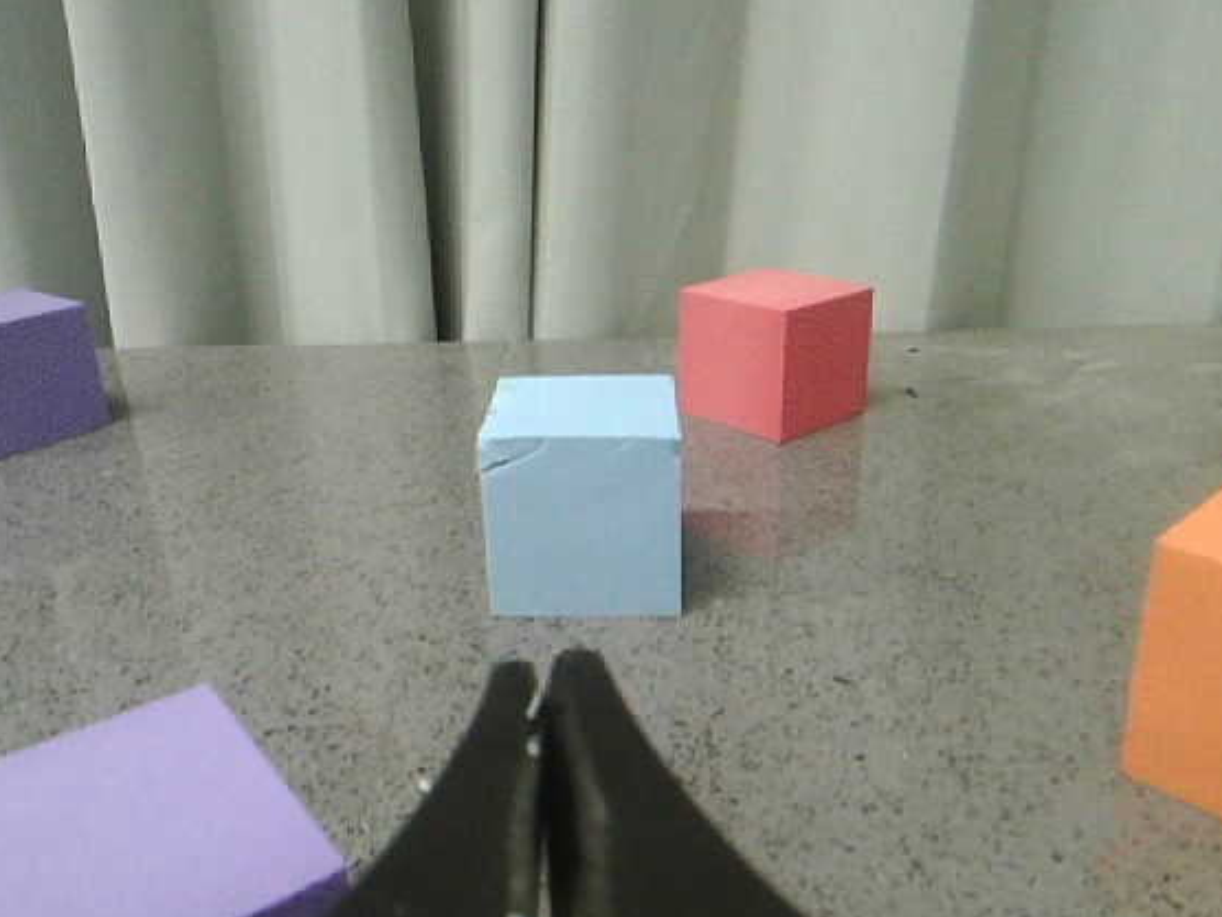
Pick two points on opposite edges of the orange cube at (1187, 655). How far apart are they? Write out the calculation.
True size ≈ 6.5 cm
Edge pixels: (1187, 517), (1187, 801)
Size in the image = 801 − 517 = 284 px
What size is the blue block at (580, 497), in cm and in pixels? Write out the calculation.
True size ≈ 8.0 cm
Edge pixels: (580, 377), (580, 614)
Size in the image = 614 − 377 = 237 px
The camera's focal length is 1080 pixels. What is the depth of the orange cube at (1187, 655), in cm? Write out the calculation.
Depth = focal length × true size / size in the image = 1080 × 6.5 / 284 = 24.7 cm
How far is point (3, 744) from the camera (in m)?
0.289
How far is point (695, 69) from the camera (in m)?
0.602
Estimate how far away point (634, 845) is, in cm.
7.8
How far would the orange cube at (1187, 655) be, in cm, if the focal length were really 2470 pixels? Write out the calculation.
Depth = focal length × true size / size in the image = 2470 × 6.5 / 284 = 56.5 cm
